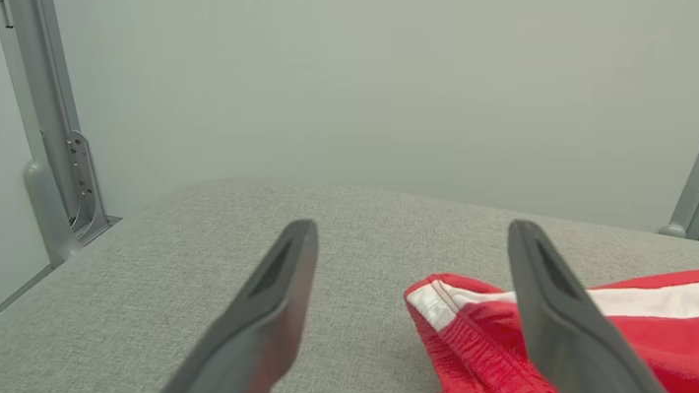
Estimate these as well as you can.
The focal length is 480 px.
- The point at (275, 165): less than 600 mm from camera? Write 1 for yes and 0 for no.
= 0
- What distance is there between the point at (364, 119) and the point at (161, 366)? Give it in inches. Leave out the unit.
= 20.6
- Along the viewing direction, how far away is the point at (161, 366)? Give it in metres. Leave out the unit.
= 0.264
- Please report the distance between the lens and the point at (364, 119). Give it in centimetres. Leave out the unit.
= 72.8
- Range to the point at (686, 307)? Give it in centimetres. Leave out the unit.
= 28.4
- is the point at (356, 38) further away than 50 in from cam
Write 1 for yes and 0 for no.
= 0
